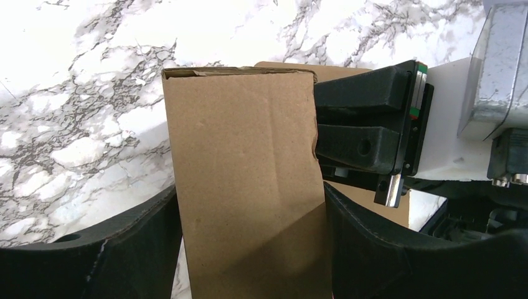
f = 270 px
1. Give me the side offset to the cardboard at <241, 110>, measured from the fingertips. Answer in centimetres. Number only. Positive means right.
-0.3
